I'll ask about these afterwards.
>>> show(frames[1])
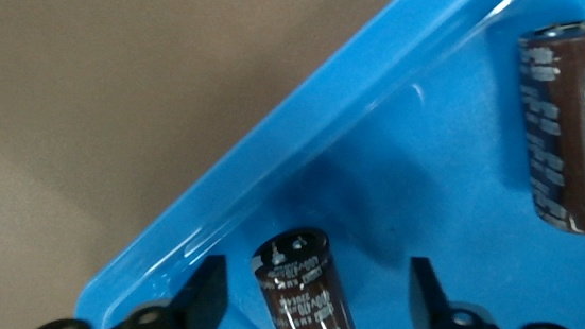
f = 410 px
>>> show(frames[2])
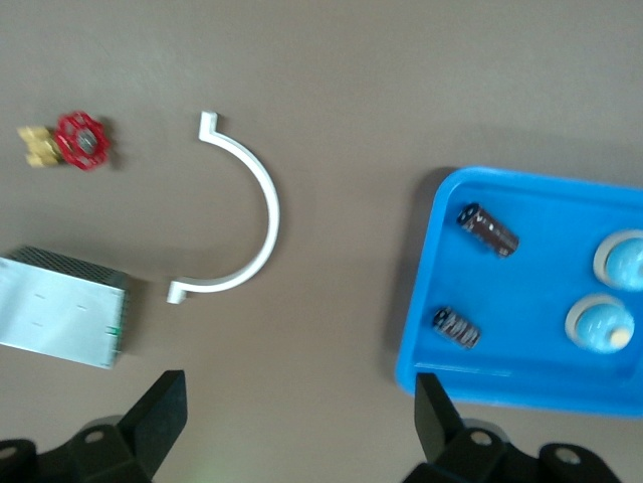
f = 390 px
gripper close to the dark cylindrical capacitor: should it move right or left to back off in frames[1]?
left
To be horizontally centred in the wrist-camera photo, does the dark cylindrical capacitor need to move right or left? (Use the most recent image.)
left
